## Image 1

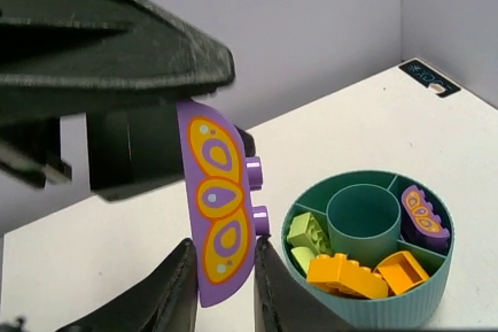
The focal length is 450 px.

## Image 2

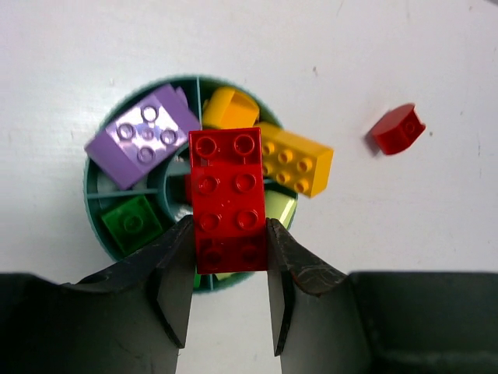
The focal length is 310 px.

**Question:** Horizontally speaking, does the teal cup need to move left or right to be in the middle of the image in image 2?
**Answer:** right

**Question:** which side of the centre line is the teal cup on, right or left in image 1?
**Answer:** right

